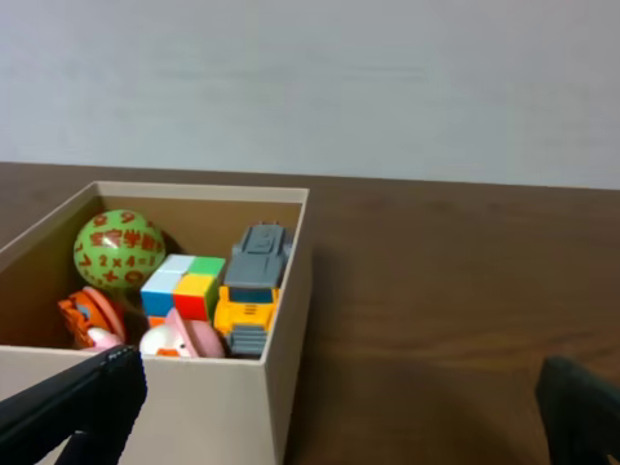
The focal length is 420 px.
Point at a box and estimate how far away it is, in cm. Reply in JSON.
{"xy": [213, 420], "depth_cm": 19.9}
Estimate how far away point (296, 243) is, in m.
0.27
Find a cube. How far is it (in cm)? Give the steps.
Position in the image: (158, 288)
Edges: (152, 315), (164, 273)
Size in pixels = sqrt((164 - 152)^2 + (315 - 273)^2) = 44 px
Physical size: about 3.2 cm
Depth = focal length * physical size / size in pixels = 420 * 3.2 / 44 = 30.5 cm
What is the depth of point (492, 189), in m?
0.59
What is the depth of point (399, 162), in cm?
59.4
